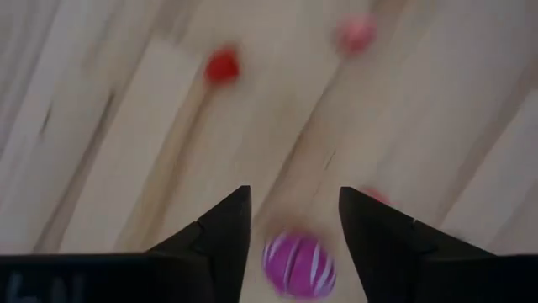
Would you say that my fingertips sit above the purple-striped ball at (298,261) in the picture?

Yes.

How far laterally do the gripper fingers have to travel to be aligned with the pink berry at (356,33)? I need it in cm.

Right 5.1 centimetres.

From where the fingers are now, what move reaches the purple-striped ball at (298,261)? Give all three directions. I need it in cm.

Right 0.8 centimetres, down 7.9 centimetres, forward 5.6 centimetres.

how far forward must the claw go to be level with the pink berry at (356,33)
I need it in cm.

11.9 centimetres.

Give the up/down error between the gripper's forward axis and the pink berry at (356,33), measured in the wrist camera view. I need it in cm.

Up 7.1 centimetres.

